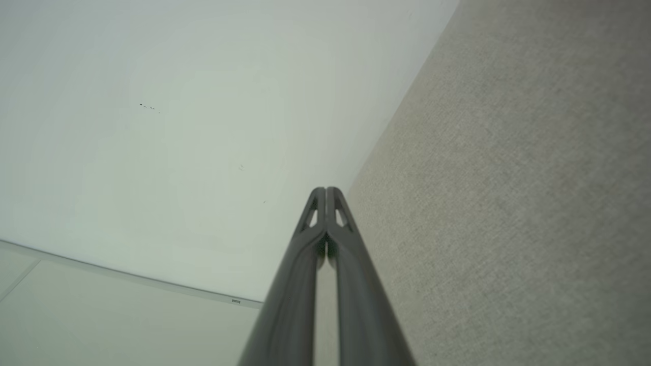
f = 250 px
<question>What is the depth value of point 197,152? (Unit: millimetres)</question>
<answer>678 mm</answer>
<question>So how far away from us is point 574,316 in this picture? (Unit: millimetres)</question>
<answer>114 mm</answer>
<question>Distance of point 311,19 from the lens? (Unit: millimetres)</question>
<answer>485 mm</answer>
<question>What's the spatial distance between point 197,152 and point 119,178? (Unit: millimetres)</question>
<answer>298 mm</answer>
